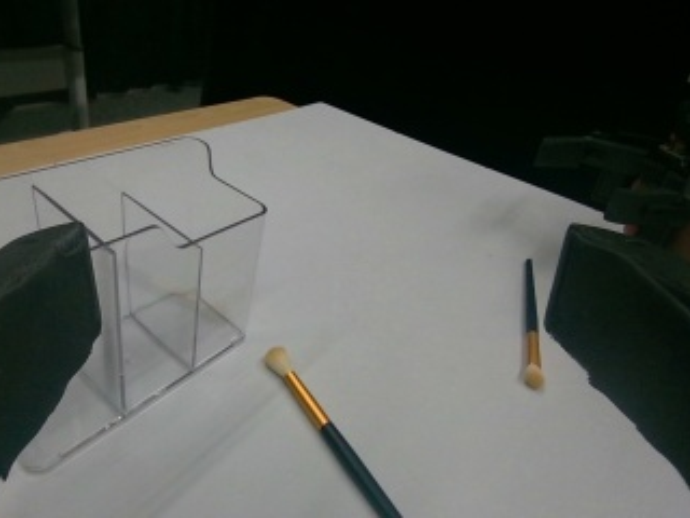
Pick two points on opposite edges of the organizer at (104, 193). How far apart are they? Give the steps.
True size ≈ 11.5 cm
Edges: (63, 165), (168, 390)
Apparent size = √((168 − 63)² + (390 − 165)²) = 248 px
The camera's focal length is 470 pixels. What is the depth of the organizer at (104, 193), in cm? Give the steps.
Depth = focal length × true size ÷ apparent size = 470 × 11.5 ÷ 248 = 21.8 cm
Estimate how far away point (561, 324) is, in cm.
8.4
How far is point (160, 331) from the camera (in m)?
0.206
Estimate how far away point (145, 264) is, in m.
0.178
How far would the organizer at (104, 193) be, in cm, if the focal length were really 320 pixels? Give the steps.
Depth = focal length × true size ÷ apparent size = 320 × 11.5 ÷ 248 = 14.8 cm
